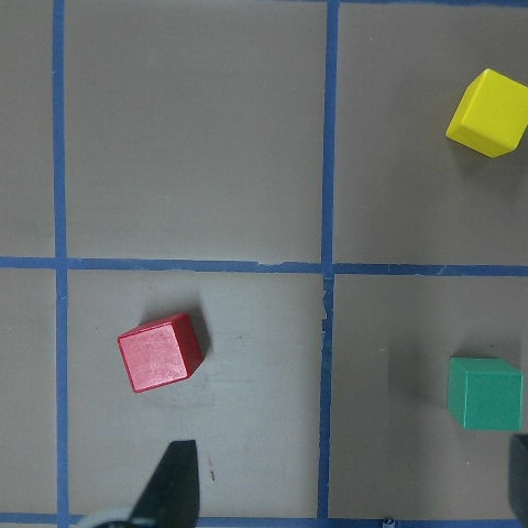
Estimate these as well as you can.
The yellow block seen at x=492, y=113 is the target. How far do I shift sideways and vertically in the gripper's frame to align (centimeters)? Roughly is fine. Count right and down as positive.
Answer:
+13, -15
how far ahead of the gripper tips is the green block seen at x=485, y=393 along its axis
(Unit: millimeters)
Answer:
256
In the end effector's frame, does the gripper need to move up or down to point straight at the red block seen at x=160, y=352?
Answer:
down
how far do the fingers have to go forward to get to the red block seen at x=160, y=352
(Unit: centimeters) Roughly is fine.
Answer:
25
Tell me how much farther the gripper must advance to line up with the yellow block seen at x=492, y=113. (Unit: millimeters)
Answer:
269
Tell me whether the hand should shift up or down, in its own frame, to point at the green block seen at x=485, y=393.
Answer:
down
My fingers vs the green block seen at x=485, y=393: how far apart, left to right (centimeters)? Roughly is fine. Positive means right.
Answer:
+13
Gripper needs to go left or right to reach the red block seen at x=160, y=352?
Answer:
left
